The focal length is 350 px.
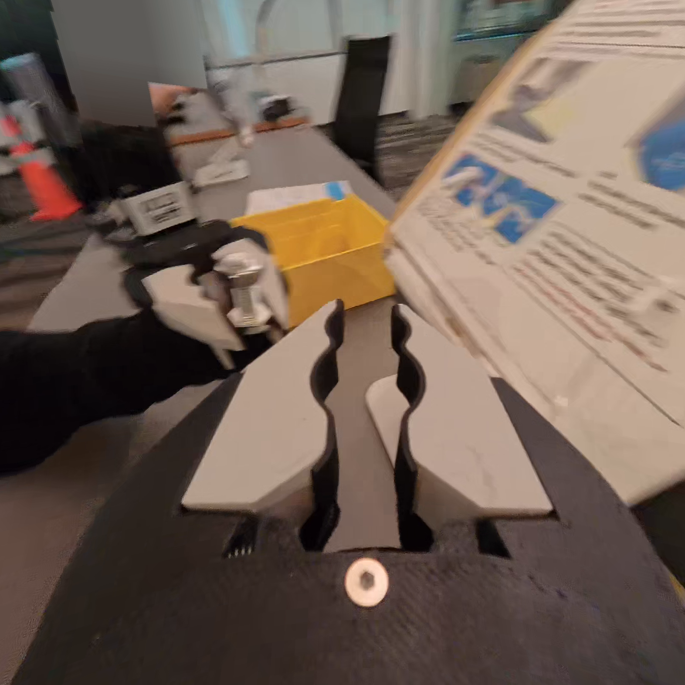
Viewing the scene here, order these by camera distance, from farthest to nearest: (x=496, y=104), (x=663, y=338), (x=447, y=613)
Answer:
(x=496, y=104)
(x=663, y=338)
(x=447, y=613)

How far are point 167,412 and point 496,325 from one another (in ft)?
1.314

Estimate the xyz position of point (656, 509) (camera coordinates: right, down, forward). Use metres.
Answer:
(0.116, 0.062, 0.122)

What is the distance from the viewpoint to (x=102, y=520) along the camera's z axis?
6.4 cm

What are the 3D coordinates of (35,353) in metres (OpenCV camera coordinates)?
(-0.296, 0.010, 0.363)

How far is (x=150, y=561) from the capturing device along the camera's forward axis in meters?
0.058

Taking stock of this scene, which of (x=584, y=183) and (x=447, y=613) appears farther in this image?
(x=584, y=183)

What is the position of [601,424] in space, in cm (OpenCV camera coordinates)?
(11.4, 3.6, 14.6)

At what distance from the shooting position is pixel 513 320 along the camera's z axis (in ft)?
0.663

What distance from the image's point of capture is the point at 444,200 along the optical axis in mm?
307

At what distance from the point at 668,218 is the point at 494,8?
18.932 ft

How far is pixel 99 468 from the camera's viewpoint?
0.398 metres

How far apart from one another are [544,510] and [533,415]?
0.025m

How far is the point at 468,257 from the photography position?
0.254m

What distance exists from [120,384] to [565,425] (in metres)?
0.376

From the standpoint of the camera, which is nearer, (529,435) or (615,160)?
(529,435)

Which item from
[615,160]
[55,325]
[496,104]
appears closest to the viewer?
[615,160]

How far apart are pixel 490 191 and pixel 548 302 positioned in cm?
11.9

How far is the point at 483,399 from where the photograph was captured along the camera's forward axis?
0.085 m

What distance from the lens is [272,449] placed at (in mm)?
75

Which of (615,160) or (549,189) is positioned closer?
(615,160)

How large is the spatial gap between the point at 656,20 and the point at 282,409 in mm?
323

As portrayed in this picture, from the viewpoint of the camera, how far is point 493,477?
0.219 feet
